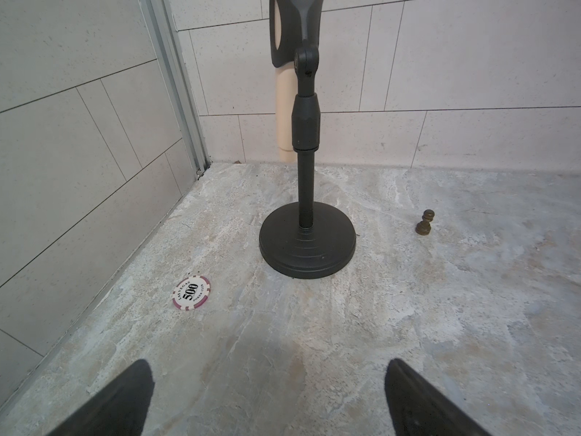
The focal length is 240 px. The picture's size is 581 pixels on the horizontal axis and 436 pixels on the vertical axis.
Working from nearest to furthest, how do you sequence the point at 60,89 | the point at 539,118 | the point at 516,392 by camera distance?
the point at 516,392
the point at 60,89
the point at 539,118

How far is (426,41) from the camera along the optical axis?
346 millimetres

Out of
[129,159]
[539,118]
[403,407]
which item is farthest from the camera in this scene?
[539,118]

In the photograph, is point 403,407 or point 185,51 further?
point 185,51

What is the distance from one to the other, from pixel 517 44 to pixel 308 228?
13.18 inches

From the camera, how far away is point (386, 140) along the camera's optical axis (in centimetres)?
41.7

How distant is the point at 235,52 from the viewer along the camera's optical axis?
39.6cm

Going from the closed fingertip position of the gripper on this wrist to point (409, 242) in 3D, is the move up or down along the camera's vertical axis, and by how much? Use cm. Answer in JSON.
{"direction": "up", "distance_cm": 2.8}

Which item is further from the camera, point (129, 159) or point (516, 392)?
point (129, 159)

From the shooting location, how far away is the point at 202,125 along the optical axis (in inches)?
18.25

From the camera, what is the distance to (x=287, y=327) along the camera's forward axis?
8.49 inches

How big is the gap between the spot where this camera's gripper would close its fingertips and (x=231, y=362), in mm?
125

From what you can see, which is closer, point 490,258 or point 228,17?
point 490,258

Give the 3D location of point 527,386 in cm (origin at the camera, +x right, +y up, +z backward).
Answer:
(16.3, -10.9, -17.8)

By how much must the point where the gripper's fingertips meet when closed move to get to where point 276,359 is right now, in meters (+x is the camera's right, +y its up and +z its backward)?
(-0.004, -0.054, -0.103)

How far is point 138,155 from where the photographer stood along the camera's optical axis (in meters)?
0.344

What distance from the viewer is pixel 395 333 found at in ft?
0.681

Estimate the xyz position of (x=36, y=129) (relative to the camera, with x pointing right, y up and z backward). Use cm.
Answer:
(-25.9, 8.5, -23.0)

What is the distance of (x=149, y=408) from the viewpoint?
17.1 centimetres

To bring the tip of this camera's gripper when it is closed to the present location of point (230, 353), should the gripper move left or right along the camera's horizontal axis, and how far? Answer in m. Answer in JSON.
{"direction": "left", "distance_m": 0.043}

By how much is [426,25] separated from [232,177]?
330 millimetres

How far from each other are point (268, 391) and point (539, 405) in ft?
0.590

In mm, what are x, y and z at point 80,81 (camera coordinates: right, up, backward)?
(-242, 147, -265)

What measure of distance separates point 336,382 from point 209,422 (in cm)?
9.6

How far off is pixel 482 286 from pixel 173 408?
283 millimetres

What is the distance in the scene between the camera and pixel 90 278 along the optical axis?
280 millimetres

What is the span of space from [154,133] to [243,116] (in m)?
0.155
